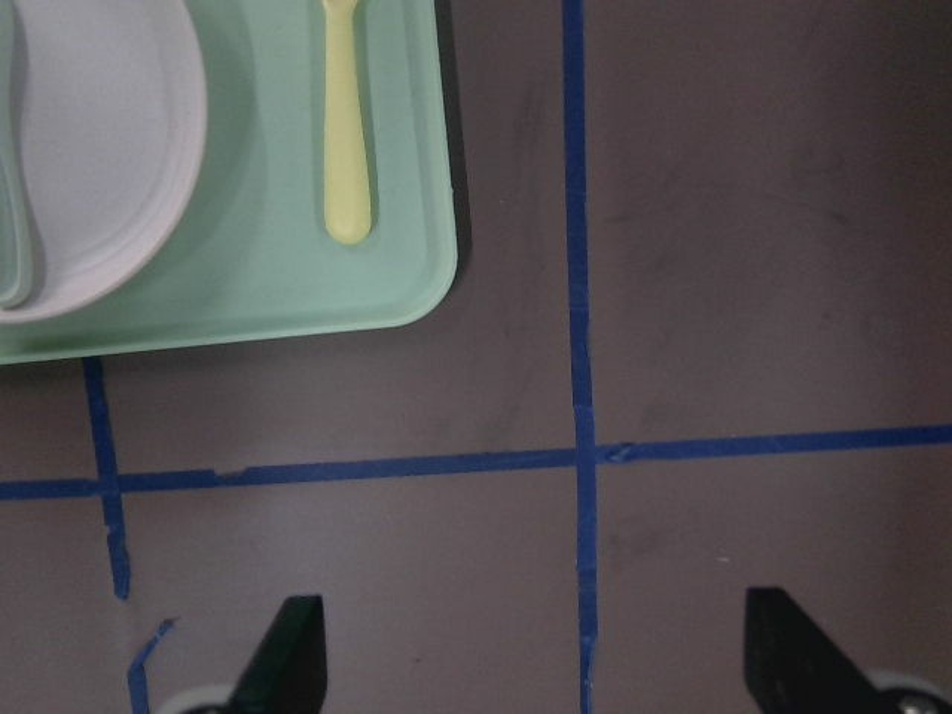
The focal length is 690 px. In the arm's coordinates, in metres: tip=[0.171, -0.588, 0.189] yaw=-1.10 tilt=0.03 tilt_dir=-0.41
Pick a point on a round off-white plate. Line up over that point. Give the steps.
Round off-white plate: pixel (110, 100)
Spot straight below the gripper: (497, 441)
Offset right in the image ≈ -0.175 m
Offset up in the image ≈ 0.169 m
Image right, in the arm's axes = (cos(yaw), sin(yaw)) = (cos(-1.10), sin(-1.10)) = (0.454, -0.891)
Image up, in the arm's axes = (-sin(yaw), cos(yaw)) = (0.891, 0.454)
Move = offset right × image right + offset up × image up = -0.175 × (0.454, -0.891) + 0.169 × (0.891, 0.454) = (0.071, 0.233) m
New position = tip + move = (0.171, -0.588) + (0.071, 0.233) = (0.242, -0.355) m
Length of the move = √(0.071² + 0.233²) = 0.244 m
Lined up before the move (within 0.02 m)? 0.244 ≥ 0.02, so no
